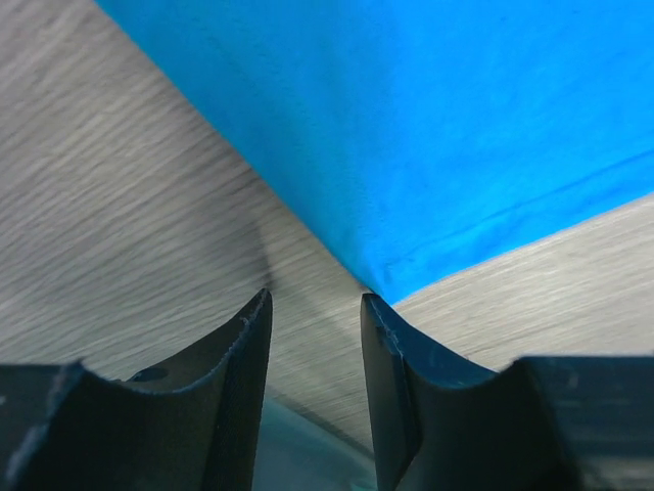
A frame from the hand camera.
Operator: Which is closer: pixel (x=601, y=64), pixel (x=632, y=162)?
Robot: pixel (x=601, y=64)
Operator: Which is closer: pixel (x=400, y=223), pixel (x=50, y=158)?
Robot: pixel (x=50, y=158)
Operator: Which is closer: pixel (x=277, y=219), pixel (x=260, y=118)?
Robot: pixel (x=260, y=118)
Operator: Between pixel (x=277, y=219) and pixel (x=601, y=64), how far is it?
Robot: 9.5cm
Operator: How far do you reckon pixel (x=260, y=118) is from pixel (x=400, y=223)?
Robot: 5.5cm
